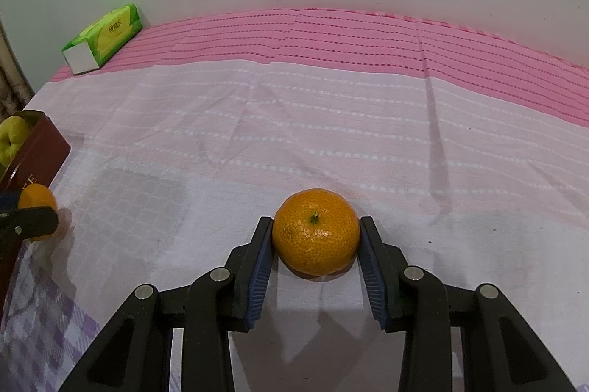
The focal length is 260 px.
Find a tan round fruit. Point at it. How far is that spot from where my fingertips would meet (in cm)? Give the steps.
Where the fingertips would meet: at (317, 230), depth ≈ 12.9 cm
Tan round fruit: at (315, 229), depth ≈ 9.9 cm
Ahead = object depth - fingertip depth = 9.9 - 12.9 = -3.0 cm
Right of the fingertips ≈ -0.1 cm
Down from the fingertips ≈ -0.9 cm
Total distance = sqrt(ahead^2 + right^2 + down^2) = sqrt((-3.0)^2 + (-0.1)^2 + (-0.9)^2) = 3.1 cm
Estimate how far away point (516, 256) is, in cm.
10.3
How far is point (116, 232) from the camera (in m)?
0.124
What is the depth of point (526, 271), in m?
0.097
